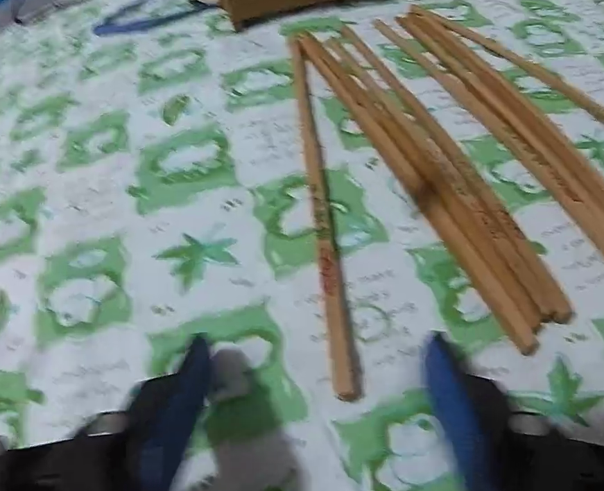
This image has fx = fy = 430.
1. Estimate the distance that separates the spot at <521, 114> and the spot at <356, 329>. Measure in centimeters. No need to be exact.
14 cm.
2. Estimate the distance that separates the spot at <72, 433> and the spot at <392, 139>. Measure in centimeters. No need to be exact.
17 cm.
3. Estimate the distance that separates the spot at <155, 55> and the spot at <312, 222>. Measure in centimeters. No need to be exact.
18 cm.
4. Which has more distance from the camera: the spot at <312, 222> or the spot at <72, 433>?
The spot at <312, 222>.
